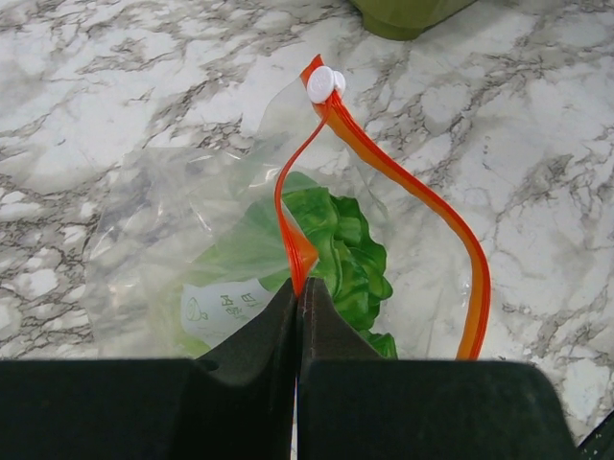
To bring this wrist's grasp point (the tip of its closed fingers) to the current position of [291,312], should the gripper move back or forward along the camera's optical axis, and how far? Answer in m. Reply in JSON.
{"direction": "back", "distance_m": 0.040}

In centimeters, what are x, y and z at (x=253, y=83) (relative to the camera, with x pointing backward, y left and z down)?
(-43.2, 5.4, -15.1)

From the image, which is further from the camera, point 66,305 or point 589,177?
point 589,177

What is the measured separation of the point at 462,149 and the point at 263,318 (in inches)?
15.43

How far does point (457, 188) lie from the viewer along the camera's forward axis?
41.7 centimetres

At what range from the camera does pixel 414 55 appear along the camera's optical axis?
47.3 centimetres

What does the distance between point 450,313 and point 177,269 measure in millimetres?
243

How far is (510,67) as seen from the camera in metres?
0.49

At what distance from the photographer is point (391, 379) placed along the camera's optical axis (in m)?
0.03

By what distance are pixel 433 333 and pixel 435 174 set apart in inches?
6.28

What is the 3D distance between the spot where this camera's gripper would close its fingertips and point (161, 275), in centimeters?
23.7

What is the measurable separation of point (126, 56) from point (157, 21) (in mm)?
55

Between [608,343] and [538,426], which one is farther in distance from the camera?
[608,343]

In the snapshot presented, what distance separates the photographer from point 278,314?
0.347 ft

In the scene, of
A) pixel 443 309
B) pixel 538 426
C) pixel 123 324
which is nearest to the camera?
pixel 538 426

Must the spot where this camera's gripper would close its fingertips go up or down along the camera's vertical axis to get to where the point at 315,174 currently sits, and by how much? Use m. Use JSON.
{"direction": "up", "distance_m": 0.074}

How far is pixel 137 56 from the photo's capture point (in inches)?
16.79

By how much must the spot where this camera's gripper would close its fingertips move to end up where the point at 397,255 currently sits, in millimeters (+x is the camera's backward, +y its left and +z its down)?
(-235, -86, 3)

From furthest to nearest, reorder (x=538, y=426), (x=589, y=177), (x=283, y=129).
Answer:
1. (x=589, y=177)
2. (x=283, y=129)
3. (x=538, y=426)

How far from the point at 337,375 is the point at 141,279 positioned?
13.68 inches

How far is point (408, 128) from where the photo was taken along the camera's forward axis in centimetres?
43.5

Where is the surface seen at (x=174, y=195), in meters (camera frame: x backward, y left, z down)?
(-0.379, 0.119, -0.031)

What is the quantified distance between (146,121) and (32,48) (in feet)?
0.45

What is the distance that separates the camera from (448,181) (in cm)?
41.9

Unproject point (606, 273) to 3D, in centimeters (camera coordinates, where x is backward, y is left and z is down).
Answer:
(-40.4, -30.3, 4.4)

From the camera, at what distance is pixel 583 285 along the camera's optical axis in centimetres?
39.7

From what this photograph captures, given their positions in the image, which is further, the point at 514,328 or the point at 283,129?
the point at 283,129
